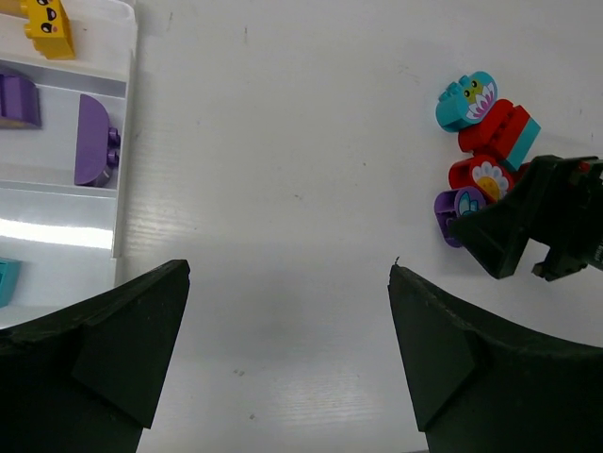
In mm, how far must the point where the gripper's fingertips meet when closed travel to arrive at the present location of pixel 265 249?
177

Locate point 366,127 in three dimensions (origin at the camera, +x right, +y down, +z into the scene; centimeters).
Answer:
(6.4, -10.1, 36.6)

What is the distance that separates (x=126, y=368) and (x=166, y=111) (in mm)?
253

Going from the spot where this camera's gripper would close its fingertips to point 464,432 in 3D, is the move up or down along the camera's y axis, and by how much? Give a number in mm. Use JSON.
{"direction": "down", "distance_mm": 28}

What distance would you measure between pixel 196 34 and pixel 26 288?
24.0 cm

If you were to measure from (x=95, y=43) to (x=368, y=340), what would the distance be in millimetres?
344

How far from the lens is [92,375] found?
0.083 meters

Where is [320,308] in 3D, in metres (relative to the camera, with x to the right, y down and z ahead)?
(0.018, 0.072, 0.340)

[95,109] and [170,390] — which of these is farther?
[170,390]

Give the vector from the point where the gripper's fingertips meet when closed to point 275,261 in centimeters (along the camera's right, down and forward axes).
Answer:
(-1.7, 1.2, 17.8)

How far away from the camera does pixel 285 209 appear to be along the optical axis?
0.333 metres

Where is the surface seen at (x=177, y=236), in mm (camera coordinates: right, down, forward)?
(-101, 5, 301)

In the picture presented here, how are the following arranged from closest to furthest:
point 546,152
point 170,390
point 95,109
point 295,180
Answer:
point 95,109, point 170,390, point 295,180, point 546,152

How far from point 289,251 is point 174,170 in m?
0.119

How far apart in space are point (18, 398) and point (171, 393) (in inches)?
10.24

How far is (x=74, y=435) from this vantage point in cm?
7.8

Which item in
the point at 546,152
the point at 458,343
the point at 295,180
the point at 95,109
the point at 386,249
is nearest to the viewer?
the point at 458,343

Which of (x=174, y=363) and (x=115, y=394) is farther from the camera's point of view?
(x=174, y=363)

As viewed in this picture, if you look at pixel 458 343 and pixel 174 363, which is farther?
pixel 174 363

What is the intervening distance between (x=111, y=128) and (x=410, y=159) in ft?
0.903

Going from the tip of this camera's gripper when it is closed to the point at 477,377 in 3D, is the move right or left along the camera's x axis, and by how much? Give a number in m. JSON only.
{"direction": "right", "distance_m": 0.042}

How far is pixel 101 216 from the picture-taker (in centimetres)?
27.9

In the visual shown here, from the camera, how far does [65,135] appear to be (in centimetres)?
27.4

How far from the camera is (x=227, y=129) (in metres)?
0.320

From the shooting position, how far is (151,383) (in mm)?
115

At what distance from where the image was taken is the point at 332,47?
0.358 metres

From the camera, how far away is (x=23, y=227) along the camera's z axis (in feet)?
0.860
